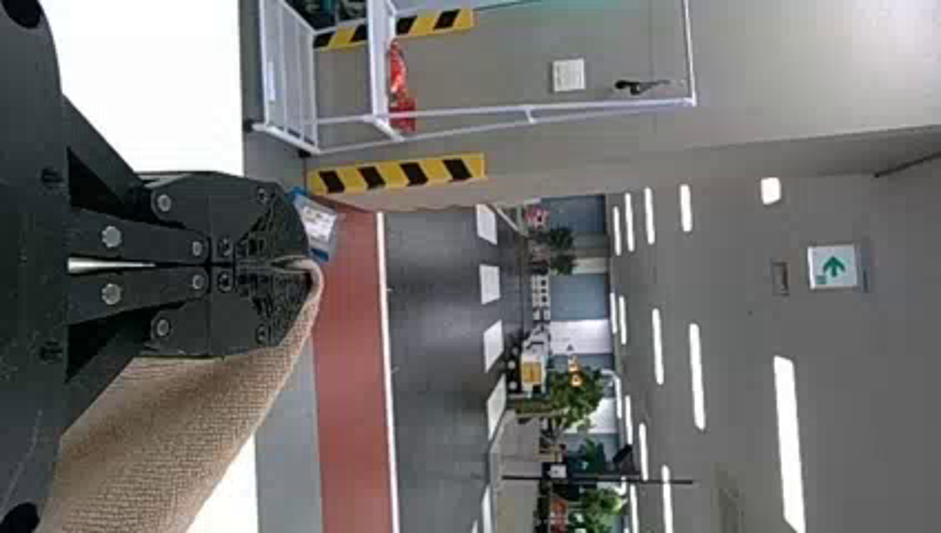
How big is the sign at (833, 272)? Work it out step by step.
True span ≈ 21.3 cm
Endpoints: (832, 247), (835, 287)
Apparent span = √((835 - 832)² + (287 - 247)²) = 40 px
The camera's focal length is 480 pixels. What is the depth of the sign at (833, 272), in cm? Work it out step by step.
Distance = focal length × true span / apparent span = 480 × 21.3 / 40 = 255.6 cm
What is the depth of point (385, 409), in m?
2.94
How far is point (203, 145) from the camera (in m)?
0.40
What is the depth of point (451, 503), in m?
4.33
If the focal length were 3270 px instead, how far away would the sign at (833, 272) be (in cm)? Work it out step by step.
Distance = focal length × true span / apparent span = 3270 × 21.3 / 40 = 1741.3 cm
